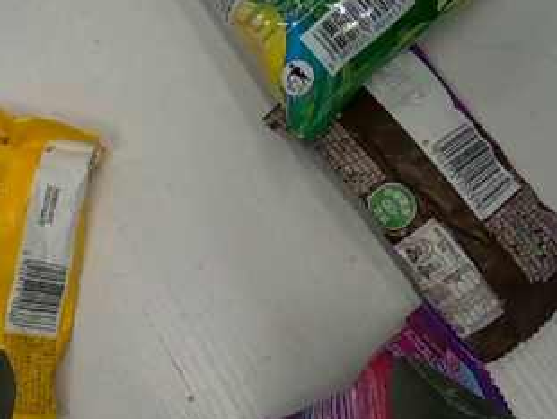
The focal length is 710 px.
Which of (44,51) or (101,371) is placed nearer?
(101,371)

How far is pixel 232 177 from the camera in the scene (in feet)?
0.928

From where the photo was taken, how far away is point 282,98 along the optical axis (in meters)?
0.251

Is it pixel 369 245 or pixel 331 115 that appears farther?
pixel 369 245

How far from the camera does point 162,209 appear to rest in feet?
0.936

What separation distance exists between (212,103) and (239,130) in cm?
1.6

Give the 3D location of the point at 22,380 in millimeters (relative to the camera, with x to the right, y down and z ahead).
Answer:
(-101, 67, 266)

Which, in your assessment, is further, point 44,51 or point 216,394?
point 44,51

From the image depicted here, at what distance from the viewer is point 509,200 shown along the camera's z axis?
0.248 m

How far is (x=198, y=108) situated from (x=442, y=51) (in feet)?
0.317

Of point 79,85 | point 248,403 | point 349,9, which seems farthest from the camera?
point 79,85

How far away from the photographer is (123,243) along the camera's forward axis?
28.6cm

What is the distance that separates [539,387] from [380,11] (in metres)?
0.143

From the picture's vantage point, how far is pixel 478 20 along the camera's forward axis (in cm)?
27.8

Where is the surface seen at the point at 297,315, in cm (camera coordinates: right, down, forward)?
(0.7, 4.1, 27.1)

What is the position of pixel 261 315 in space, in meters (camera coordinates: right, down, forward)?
(-0.007, 0.042, 0.273)

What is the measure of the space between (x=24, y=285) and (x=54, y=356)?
0.103 ft

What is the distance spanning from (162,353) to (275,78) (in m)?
0.115

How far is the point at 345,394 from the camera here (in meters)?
0.229

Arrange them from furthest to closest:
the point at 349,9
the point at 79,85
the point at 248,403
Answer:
the point at 79,85, the point at 248,403, the point at 349,9

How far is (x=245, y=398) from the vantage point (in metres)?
0.269

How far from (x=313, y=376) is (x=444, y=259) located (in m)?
0.067

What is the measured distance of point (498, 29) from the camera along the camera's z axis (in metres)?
0.276
